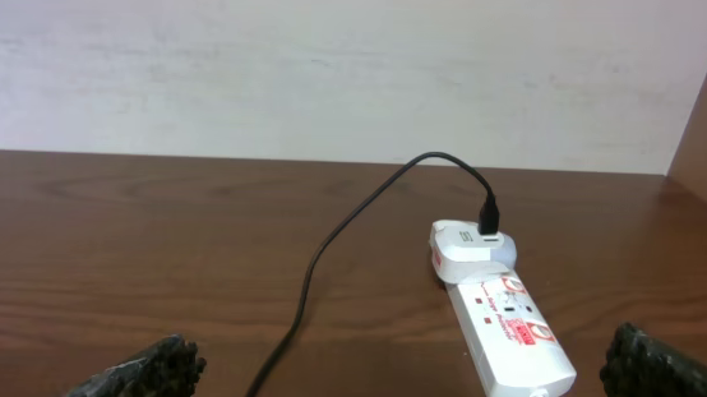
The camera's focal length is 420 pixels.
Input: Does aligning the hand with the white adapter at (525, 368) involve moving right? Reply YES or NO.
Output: YES
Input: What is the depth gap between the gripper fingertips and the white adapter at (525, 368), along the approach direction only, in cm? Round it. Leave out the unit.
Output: 14
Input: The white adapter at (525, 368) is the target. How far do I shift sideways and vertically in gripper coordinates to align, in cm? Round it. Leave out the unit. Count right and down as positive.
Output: 9, 14
